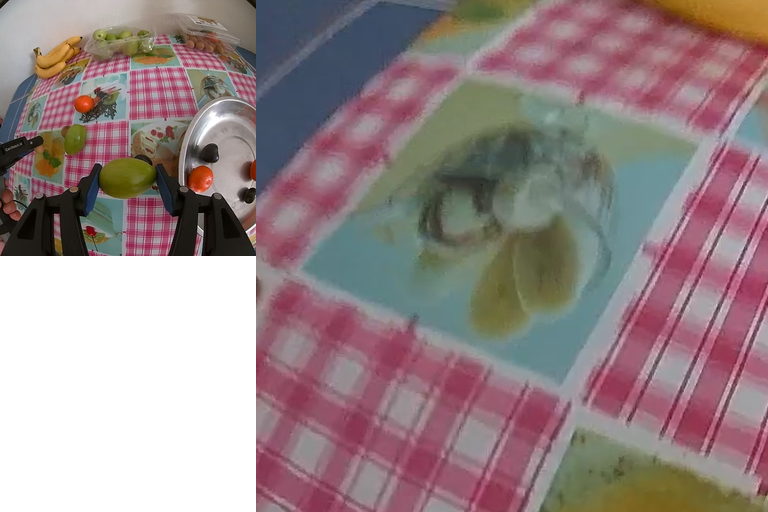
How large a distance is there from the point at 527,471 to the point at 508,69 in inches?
7.32

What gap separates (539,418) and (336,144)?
0.162 m

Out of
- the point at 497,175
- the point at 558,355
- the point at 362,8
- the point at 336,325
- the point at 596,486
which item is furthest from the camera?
the point at 362,8

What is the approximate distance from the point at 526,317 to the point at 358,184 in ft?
0.328

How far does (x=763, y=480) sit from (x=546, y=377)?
0.073 metres

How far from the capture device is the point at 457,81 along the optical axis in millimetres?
272

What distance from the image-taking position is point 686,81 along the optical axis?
255 mm

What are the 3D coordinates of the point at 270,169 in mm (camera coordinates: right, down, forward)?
(-115, -46, 259)

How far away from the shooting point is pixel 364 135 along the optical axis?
0.849ft

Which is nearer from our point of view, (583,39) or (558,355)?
(558,355)

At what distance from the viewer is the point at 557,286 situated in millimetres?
196

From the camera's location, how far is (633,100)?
0.813 ft

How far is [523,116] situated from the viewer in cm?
24.9

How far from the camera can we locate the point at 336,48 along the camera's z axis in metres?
0.315

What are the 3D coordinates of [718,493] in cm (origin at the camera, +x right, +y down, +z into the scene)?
(5.7, 6.7, 14.8)

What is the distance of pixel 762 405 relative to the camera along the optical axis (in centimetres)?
16.2

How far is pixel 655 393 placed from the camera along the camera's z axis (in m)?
0.169

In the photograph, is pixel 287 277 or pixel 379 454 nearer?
pixel 379 454

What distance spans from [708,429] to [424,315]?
0.328 ft

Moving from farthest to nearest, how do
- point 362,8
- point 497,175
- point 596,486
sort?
point 362,8
point 497,175
point 596,486

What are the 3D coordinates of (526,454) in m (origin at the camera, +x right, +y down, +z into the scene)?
(0.003, 0.057, 0.164)

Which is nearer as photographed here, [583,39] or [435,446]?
[435,446]

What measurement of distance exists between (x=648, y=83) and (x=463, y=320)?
0.447 feet
